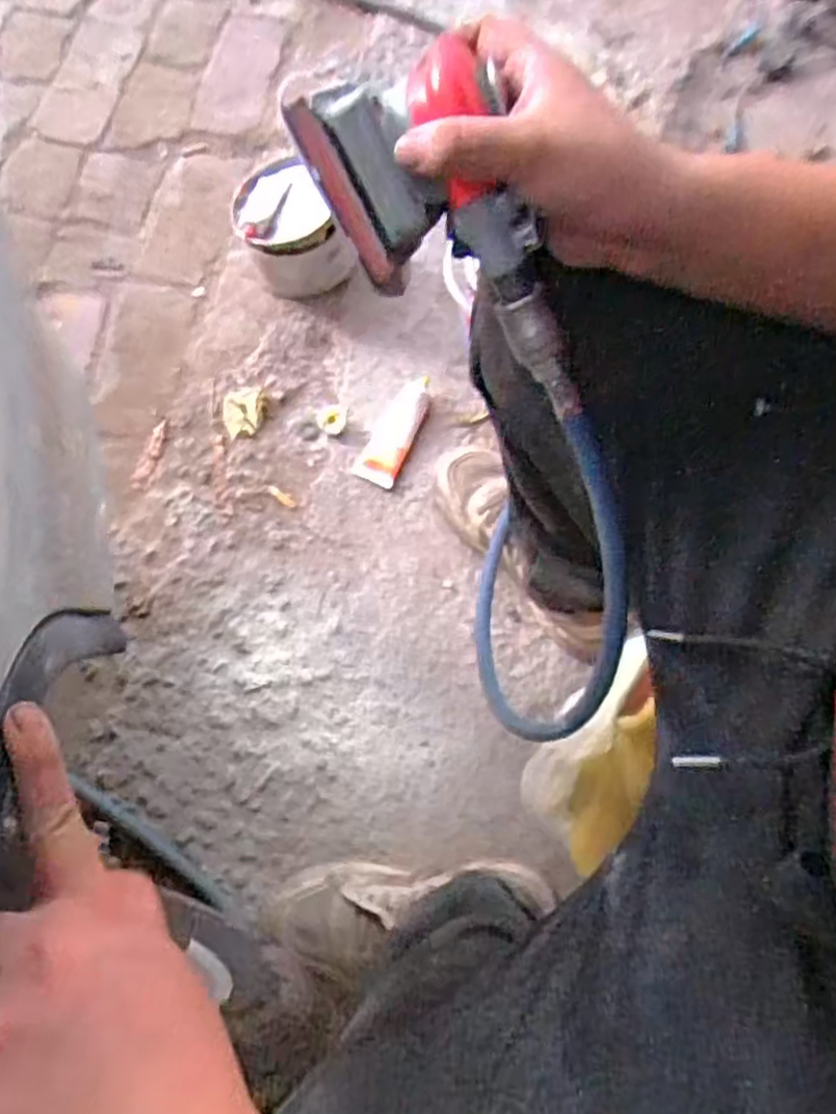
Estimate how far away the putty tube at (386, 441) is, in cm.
92.0
